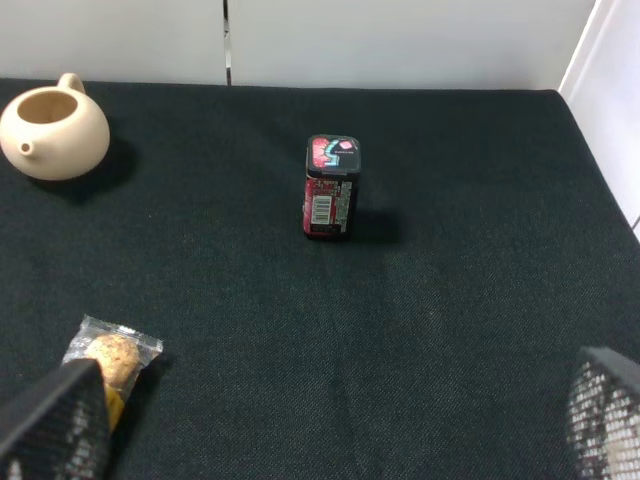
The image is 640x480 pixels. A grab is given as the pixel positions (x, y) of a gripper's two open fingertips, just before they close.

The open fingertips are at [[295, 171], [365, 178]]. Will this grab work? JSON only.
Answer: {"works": true}

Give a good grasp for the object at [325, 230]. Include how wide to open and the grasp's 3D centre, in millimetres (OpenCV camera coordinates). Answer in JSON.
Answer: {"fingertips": [[291, 180], [368, 184]], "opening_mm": 63, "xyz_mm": [6, -48, 493]}

